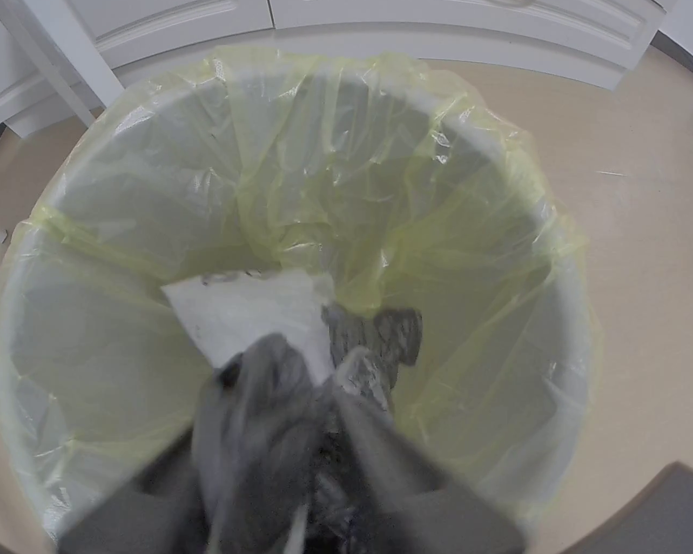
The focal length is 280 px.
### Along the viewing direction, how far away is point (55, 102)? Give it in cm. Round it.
approximately 35 cm

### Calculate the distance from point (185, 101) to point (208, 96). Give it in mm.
approximately 11 mm

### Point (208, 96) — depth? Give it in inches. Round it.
approximately 4 in

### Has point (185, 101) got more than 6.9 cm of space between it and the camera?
yes

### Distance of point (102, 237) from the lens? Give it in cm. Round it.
approximately 11 cm

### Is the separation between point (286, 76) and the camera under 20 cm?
yes

